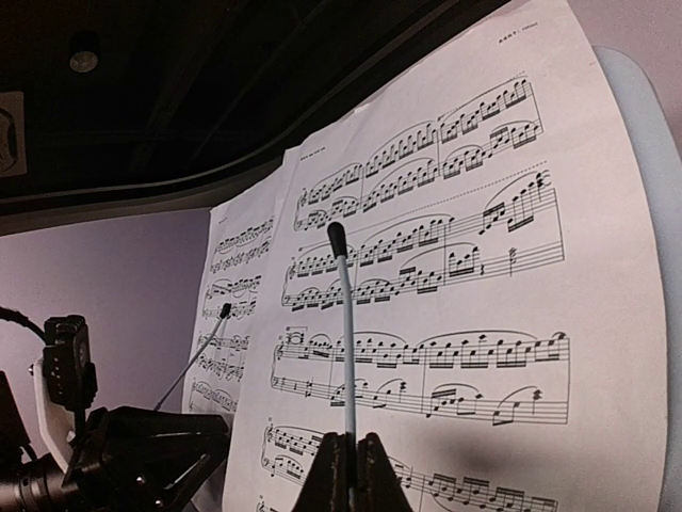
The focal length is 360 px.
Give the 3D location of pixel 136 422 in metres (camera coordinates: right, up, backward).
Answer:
(-0.140, -0.113, -0.196)

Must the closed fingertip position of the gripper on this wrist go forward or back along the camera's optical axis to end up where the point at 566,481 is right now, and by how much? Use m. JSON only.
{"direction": "back", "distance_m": 0.024}

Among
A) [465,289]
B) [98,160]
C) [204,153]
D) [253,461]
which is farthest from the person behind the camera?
[204,153]

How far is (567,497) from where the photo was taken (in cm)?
6.6

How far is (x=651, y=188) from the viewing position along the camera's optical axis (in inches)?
2.84

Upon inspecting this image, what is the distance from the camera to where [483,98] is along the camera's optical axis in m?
0.130

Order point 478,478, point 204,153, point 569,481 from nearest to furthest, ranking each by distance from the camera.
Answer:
point 569,481 < point 478,478 < point 204,153

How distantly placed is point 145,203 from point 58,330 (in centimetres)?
306.6

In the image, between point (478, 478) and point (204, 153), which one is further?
point (204, 153)

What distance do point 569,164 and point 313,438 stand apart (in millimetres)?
152

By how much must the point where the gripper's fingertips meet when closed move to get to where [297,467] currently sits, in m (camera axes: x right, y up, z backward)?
(-0.025, -0.049, -0.061)

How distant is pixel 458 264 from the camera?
0.397 feet

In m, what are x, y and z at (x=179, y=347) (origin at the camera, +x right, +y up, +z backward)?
(-0.386, -0.216, -0.758)

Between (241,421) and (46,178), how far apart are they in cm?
298.3

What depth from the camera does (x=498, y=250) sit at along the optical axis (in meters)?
0.110

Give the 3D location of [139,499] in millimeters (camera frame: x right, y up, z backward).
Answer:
(-123, -146, -155)

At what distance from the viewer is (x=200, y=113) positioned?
2681 millimetres

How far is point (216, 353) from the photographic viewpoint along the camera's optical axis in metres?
0.280

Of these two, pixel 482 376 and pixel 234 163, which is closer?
pixel 482 376

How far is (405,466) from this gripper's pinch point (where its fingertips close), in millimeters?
35

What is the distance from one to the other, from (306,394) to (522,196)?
13.0 centimetres

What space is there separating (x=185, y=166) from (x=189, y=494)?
340.1cm

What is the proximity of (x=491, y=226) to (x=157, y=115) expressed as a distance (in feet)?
9.668

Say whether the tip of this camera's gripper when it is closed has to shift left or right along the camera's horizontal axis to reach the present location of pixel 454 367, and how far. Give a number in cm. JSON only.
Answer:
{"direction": "right", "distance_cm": 3.3}

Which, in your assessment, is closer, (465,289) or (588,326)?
(588,326)

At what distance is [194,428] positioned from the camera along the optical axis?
0.209m

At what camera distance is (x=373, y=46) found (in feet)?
6.724
